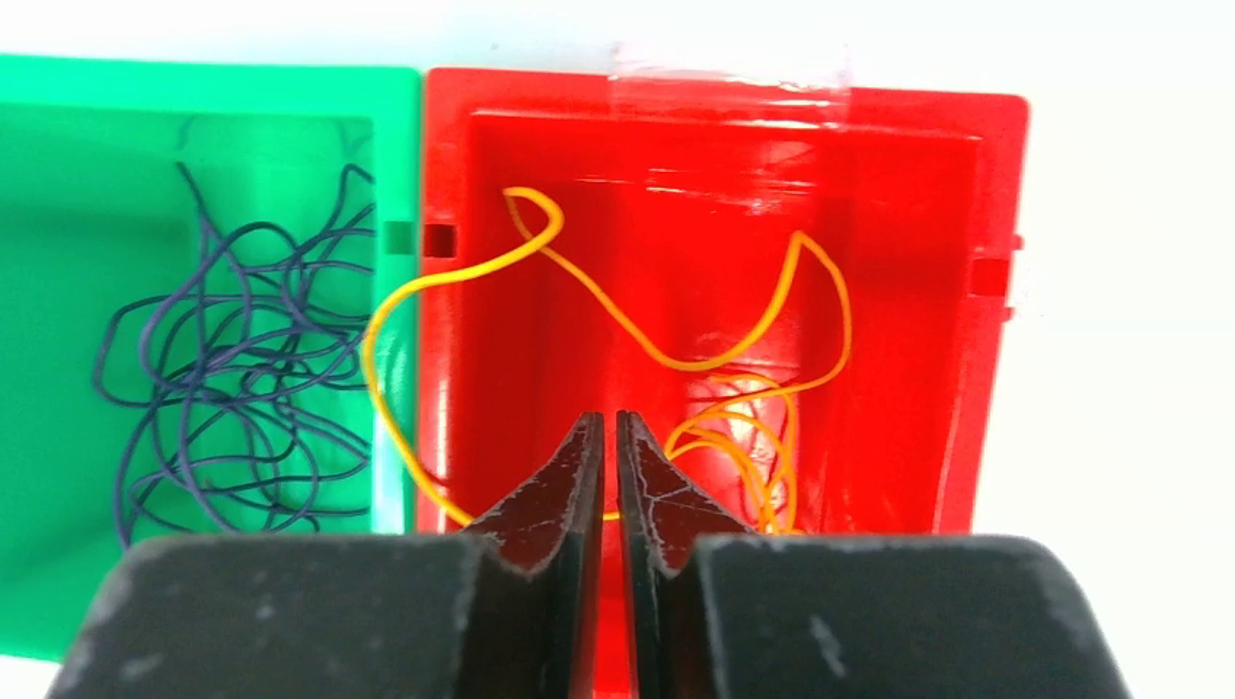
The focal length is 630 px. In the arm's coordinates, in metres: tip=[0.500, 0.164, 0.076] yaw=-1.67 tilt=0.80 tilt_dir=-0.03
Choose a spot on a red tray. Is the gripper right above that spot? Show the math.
Red tray: at (688, 197)
Going straight down, the gripper lands at: (624, 386)
Error right in the image ≈ 0.021 m
Error up in the image ≈ 0.061 m
Image right, in the arm's axes = (cos(yaw), sin(yaw)) = (cos(-1.67), sin(-1.67)) = (-0.099, -0.995)
Image up, in the arm's axes = (-sin(yaw), cos(yaw)) = (0.995, -0.099)
Move = error right × image right + error up × image up = 0.021 × (-0.099, -0.995) + 0.061 × (0.995, -0.099) = (0.059, -0.027) m
New position = tip + move = (0.500, 0.164) + (0.059, -0.027) = (0.559, 0.137) m
Length of the move = √(0.059² + (-0.027)²) = 0.065 m
Lined up (within 0.02 m)? 0.065 ≥ 0.02, so no
